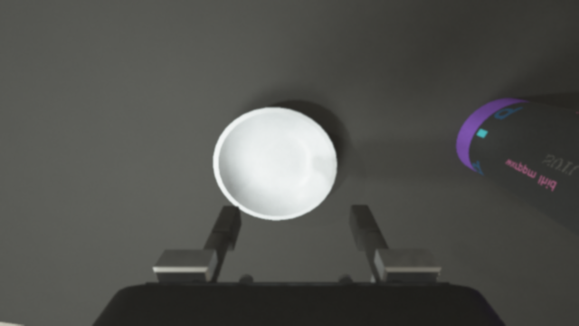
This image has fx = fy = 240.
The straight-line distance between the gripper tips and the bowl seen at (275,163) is 7.6 centimeters.
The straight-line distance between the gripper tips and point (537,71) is 20.5 centimeters.
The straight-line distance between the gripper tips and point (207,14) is 14.4 centimeters.
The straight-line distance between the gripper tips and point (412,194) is 13.6 centimeters.
